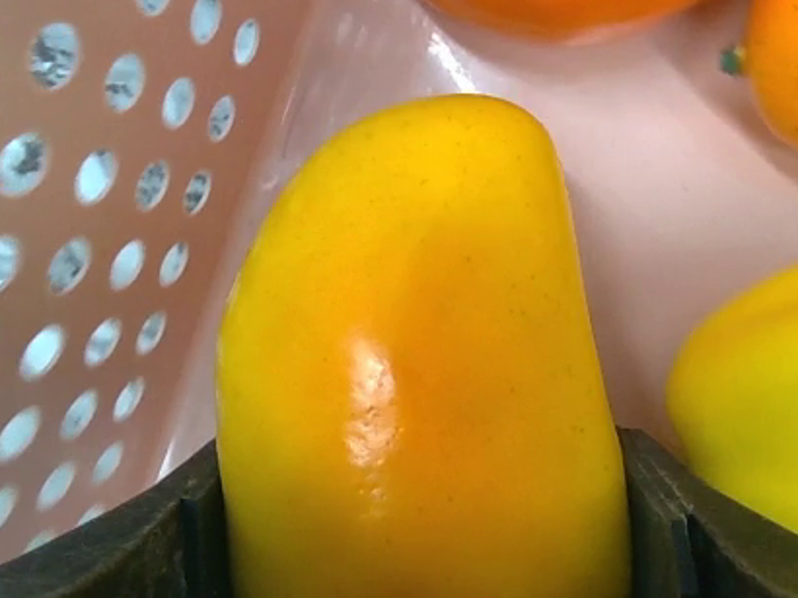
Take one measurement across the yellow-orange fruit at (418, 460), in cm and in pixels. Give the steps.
Physical size ≈ 5.5 cm
Edge pixels: (223, 484), (615, 437)
Size in the image = sqrt((615 - 223)^2 + (484 - 437)^2) = 395 px
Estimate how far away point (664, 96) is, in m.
0.159
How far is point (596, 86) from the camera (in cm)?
16.0
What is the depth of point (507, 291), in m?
0.103
